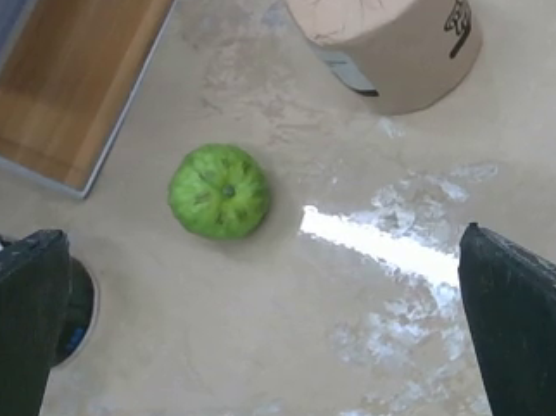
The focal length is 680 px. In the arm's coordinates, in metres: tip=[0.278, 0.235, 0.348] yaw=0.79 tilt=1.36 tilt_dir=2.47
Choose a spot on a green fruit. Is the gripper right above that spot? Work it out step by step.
Green fruit: pixel (216, 189)
Going straight down, the gripper lands at: (516, 404)
Gap right in the picture ≈ -0.174 m
Gap up in the picture ≈ 0.150 m
Picture right, in the arm's axes = (cos(yaw), sin(yaw)) = (cos(0.79), sin(0.79)) = (0.704, 0.710)
Picture up, in the arm's axes = (-sin(yaw), cos(yaw)) = (-0.710, 0.704)
Move = gap right × picture right + gap up × picture up = -0.174 × (0.704, 0.710) + 0.150 × (-0.710, 0.704) = (-0.229, -0.018) m
Goal = tip + move = (0.278, 0.235) + (-0.229, -0.018) = (0.049, 0.217) m
Length of the move = √((-0.229)² + (-0.018)²) = 0.230 m
Lined up (within 0.02 m)? 0.230 ≥ 0.02, so no
